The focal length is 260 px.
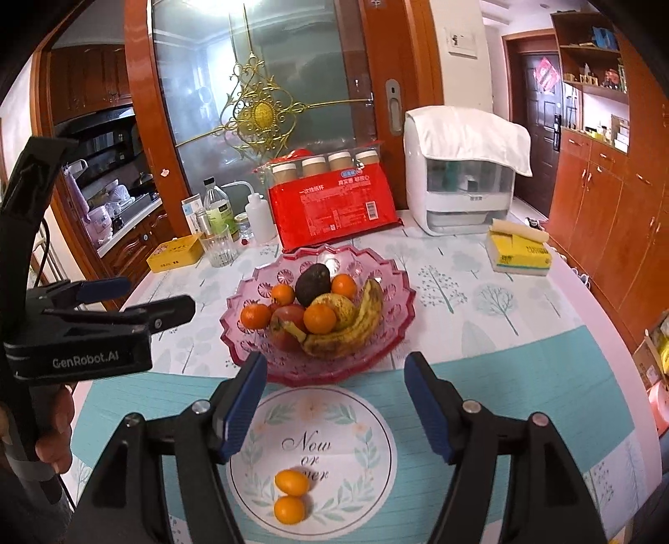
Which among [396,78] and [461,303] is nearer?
[461,303]

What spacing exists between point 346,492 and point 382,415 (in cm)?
10.4

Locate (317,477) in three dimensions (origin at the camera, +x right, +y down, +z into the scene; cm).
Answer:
(-1.9, 20.8, 22.4)

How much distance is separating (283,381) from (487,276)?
0.412 metres

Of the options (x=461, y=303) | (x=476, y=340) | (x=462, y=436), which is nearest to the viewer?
(x=462, y=436)

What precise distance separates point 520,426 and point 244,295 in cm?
39.7

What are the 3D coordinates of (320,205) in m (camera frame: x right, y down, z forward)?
(-0.033, -0.181, 0.538)

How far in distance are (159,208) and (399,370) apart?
1.931m

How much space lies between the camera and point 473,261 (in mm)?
474

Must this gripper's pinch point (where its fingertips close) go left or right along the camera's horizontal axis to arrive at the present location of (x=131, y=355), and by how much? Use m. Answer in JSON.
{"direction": "left", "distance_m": 0.088}

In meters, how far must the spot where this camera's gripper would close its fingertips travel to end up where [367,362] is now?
0.140

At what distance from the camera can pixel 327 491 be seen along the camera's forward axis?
0.210 meters

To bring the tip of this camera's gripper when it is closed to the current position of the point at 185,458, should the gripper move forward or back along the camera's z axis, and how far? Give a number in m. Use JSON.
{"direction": "back", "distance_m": 0.079}

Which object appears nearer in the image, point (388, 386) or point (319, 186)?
point (388, 386)

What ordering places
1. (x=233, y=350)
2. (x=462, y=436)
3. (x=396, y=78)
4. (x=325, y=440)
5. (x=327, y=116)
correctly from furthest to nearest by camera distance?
(x=327, y=116), (x=396, y=78), (x=233, y=350), (x=325, y=440), (x=462, y=436)

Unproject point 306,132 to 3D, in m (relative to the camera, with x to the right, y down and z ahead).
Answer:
(-0.079, -0.424, 0.602)

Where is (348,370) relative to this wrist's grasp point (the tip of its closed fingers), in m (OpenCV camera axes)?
(0.012, 0.050, 0.129)

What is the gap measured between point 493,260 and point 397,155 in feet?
1.239

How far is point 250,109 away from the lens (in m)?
0.545

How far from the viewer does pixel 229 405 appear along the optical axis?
0.251 feet

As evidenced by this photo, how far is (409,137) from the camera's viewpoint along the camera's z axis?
18.73 inches

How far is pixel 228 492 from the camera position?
20.9cm

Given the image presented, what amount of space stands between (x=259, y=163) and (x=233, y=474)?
2.435ft

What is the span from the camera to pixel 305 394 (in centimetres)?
31.2

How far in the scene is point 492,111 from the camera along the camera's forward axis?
0.490m

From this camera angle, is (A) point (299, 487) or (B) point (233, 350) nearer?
(A) point (299, 487)

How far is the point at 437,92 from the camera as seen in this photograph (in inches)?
18.80
